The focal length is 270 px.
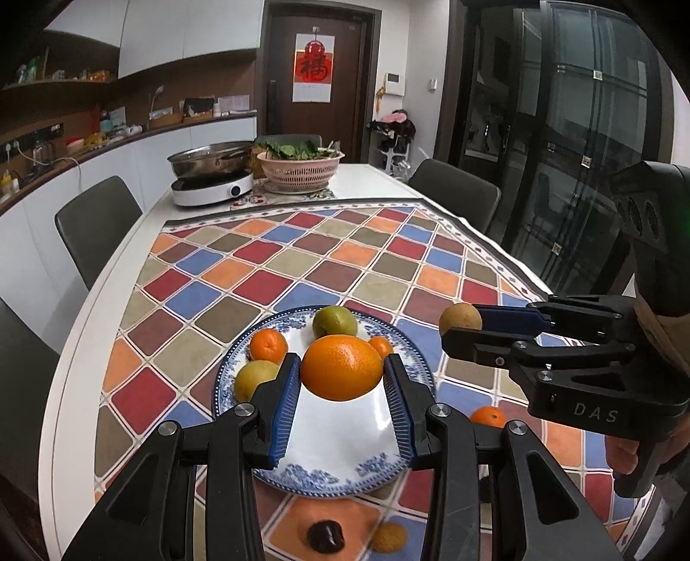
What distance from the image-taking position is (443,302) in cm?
37.1

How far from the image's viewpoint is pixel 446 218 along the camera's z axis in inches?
25.09

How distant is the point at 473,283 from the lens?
1.366 ft

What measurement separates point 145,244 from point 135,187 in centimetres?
133.6

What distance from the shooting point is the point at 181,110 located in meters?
1.322

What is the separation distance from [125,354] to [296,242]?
347mm

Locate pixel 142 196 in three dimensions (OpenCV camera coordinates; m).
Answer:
(-1.408, -0.684, 1.392)

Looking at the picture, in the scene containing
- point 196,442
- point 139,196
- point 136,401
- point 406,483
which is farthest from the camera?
point 139,196

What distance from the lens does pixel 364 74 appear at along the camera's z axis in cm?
169.6

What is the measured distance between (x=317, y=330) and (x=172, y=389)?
17.4 centimetres

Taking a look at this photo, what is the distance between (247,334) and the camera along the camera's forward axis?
0.282m

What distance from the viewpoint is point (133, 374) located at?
0.750 ft

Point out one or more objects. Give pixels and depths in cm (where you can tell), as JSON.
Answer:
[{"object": "tan fruit", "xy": [389, 537]}, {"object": "blue-and-white plate", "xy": [340, 449], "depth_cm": 20.0}, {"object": "dark plum", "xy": [326, 537]}, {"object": "steel pot", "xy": [207, 165], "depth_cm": 54.8}]

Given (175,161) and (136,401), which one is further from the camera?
(175,161)

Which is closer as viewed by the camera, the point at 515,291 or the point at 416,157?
the point at 515,291

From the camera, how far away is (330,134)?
2.056 meters

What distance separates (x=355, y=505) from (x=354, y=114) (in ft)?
8.351

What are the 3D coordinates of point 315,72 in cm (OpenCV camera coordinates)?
(-22.3, -185.1, 164.2)
